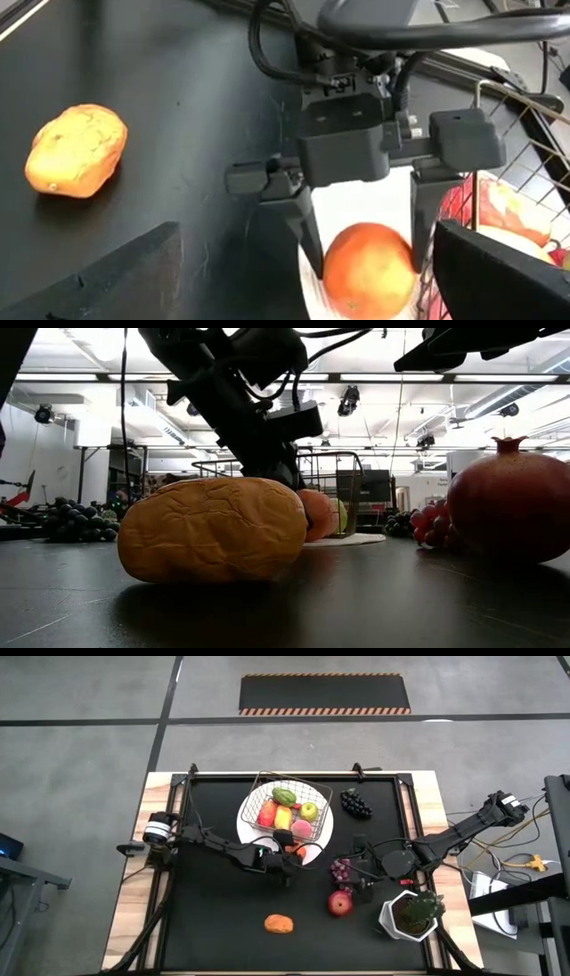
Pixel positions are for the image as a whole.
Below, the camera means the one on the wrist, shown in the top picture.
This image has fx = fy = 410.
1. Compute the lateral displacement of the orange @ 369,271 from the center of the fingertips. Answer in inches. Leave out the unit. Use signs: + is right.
+2.0
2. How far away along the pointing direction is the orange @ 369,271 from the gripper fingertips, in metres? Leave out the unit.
0.143
